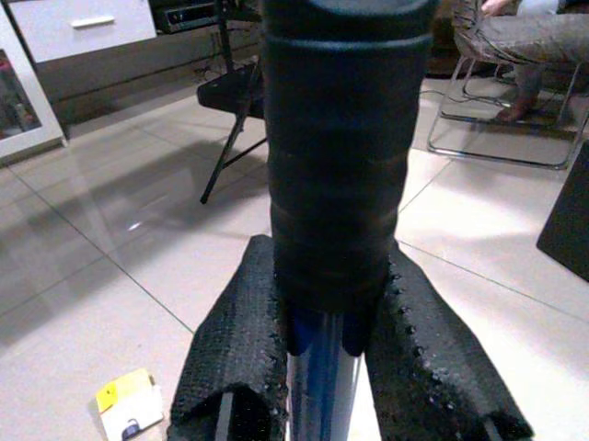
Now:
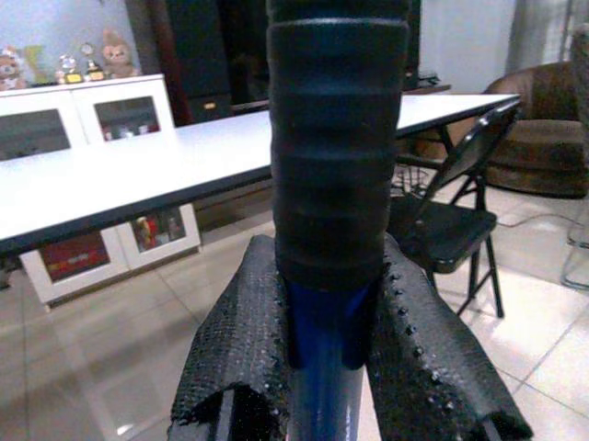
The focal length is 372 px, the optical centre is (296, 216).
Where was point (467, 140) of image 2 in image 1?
out of view
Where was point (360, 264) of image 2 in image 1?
on the gripper
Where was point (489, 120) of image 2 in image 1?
out of view
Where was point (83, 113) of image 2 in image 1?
out of view
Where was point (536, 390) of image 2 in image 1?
hidden
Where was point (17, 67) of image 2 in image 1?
out of view
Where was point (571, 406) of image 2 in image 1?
[415, 245]
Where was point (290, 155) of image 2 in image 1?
on the gripper
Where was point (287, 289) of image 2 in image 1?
on the gripper
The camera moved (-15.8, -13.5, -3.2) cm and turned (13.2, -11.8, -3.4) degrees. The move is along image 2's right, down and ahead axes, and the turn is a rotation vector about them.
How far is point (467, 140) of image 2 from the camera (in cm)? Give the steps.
In image 1: out of view, so can't triangulate
Depth ≈ 75.4 cm
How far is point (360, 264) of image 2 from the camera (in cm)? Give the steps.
In image 1: it moves with the camera, so can't triangulate
Depth ≈ 6.8 cm
